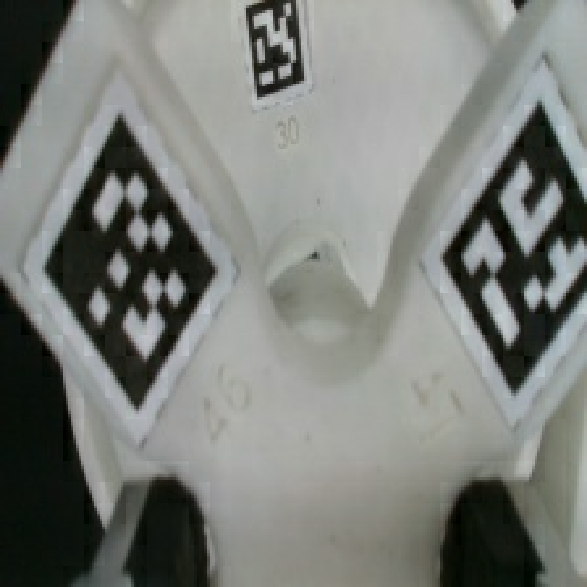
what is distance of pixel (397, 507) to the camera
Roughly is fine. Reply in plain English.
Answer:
It's about 7 cm away.
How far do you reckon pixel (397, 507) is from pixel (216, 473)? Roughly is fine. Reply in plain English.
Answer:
Estimated: 3 cm.
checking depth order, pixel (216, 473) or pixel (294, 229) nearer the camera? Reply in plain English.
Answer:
Looks like pixel (216, 473).
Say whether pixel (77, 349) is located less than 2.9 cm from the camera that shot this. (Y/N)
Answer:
N
